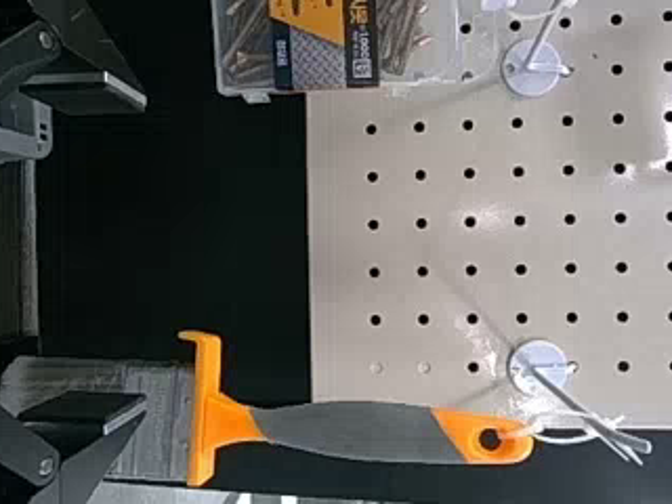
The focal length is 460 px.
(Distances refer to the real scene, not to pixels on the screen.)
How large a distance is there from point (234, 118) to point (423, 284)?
172 millimetres

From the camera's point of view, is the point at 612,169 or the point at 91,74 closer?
the point at 91,74

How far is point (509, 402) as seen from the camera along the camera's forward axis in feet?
0.91

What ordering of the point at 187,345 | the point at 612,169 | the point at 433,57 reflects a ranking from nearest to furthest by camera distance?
the point at 433,57
the point at 612,169
the point at 187,345

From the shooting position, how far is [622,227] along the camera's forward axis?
10.52 inches

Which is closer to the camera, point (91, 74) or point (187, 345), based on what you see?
point (91, 74)

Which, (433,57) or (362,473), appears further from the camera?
(362,473)

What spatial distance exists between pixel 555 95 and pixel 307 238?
0.18 m

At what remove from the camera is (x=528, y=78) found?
27.0 cm

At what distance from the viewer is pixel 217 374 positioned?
210 millimetres

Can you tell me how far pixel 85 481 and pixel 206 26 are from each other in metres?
0.30

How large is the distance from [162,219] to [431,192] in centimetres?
18.8

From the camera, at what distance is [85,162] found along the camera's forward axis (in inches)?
13.17

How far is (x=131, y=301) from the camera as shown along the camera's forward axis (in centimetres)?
33.3

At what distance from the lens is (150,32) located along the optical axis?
325mm

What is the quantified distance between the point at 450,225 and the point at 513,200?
1.62 inches

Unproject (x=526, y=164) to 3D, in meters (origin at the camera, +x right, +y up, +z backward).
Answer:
(0.116, 0.053, -0.273)

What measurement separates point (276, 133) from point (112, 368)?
7.16 inches

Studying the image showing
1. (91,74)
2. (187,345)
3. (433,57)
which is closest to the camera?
(91,74)

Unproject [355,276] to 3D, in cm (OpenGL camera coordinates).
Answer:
(1.3, -1.5, -28.7)

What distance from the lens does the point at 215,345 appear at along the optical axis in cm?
21.1

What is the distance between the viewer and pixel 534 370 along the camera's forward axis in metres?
0.27

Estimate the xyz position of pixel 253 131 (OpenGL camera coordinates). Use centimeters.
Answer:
(-5.7, 8.3, -31.7)
